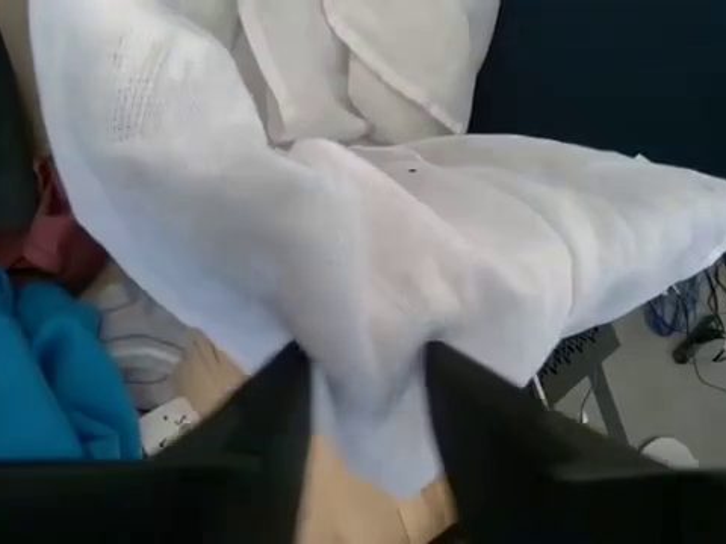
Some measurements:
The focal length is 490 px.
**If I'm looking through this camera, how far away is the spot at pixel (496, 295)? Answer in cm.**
10.4

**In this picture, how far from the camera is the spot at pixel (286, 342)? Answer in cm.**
10.9

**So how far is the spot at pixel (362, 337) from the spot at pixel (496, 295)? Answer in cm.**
3.1

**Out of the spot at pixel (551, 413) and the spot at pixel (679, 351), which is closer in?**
spot at pixel (551, 413)

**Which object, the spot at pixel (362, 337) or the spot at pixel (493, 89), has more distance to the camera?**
spot at pixel (493, 89)

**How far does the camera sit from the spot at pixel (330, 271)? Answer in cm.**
9.1

